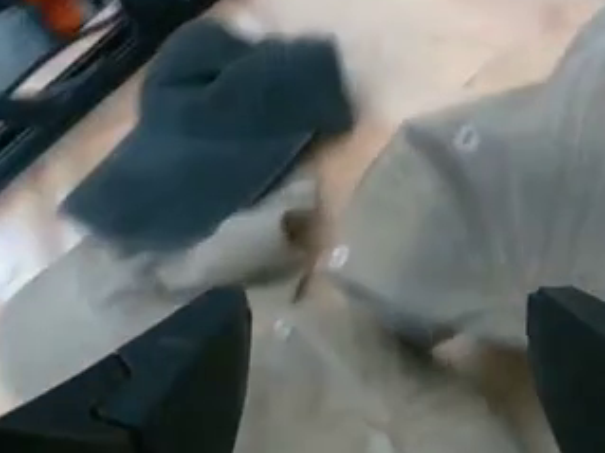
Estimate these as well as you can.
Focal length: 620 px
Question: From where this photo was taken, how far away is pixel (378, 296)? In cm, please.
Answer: 20.5 centimetres

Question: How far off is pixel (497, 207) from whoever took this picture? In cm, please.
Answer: 20.5 centimetres

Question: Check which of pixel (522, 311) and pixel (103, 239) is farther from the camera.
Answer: pixel (103, 239)

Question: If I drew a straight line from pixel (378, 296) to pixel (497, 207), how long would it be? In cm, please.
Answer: 5.0 centimetres

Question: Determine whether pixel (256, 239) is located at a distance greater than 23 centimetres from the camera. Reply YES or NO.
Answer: YES

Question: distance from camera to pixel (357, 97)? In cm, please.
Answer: 40.5 centimetres

